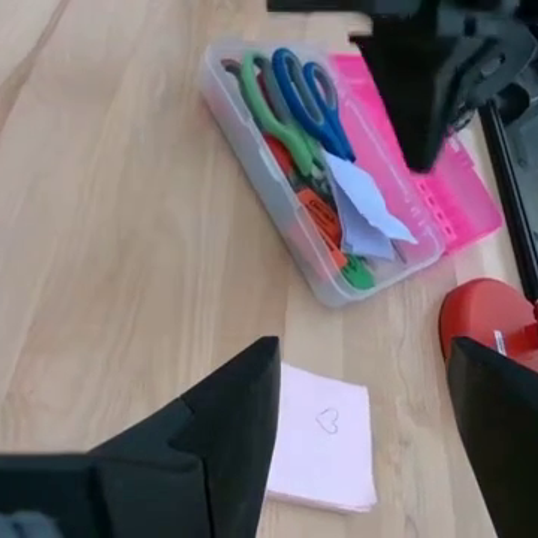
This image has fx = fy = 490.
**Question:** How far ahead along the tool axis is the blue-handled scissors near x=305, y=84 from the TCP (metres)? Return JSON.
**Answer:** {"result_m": 0.305}

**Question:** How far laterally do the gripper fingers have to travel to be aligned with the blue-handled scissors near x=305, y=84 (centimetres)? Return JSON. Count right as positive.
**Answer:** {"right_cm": -2.0}

